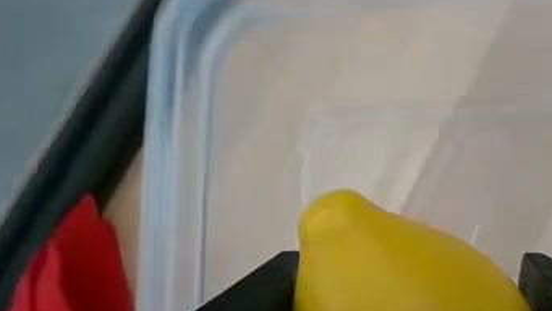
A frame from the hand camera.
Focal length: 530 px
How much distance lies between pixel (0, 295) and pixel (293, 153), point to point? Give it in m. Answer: 0.109
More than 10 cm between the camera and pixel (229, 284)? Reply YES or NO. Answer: YES.
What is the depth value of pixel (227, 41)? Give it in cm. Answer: 20.9
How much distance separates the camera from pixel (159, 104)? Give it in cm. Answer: 13.3
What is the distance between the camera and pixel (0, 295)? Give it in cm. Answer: 18.9
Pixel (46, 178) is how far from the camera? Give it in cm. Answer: 19.6
